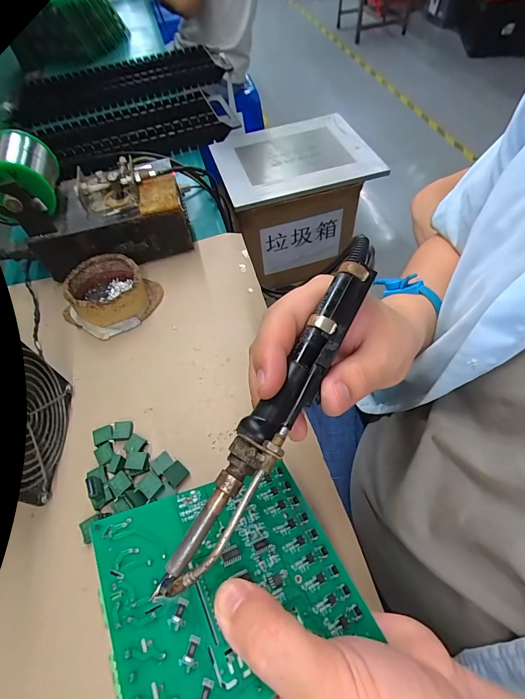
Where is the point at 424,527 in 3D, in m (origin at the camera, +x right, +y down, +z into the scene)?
(0.120, 0.131, 0.259)

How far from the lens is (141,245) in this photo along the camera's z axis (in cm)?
43.3

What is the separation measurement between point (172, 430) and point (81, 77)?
852mm

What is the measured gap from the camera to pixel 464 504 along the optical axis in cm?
24.5

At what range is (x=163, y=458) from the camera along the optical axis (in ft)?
1.027

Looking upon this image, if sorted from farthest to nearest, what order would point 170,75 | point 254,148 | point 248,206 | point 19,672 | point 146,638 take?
point 254,148 > point 248,206 > point 170,75 > point 19,672 > point 146,638

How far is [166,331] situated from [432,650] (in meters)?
0.340

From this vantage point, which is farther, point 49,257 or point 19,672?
point 49,257

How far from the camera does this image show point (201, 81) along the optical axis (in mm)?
741

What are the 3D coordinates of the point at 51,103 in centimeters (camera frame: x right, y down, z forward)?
(-42.4, -49.6, 70.6)

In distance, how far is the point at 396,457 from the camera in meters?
0.314

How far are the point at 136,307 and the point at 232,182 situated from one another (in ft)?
2.768

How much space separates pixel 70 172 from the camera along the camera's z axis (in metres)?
0.501

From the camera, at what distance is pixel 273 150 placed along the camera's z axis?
1.246 meters

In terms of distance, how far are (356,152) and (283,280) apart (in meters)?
0.498

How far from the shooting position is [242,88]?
1421 millimetres

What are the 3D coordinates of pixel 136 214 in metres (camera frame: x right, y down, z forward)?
(-0.146, -0.156, 0.407)

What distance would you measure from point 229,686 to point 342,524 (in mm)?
165

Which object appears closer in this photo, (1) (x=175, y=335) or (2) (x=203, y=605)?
(2) (x=203, y=605)

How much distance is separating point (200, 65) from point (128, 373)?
72.3 centimetres

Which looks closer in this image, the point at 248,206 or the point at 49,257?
the point at 49,257

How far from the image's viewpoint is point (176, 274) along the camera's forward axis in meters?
0.446

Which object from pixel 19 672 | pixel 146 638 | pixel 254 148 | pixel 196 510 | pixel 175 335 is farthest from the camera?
pixel 254 148
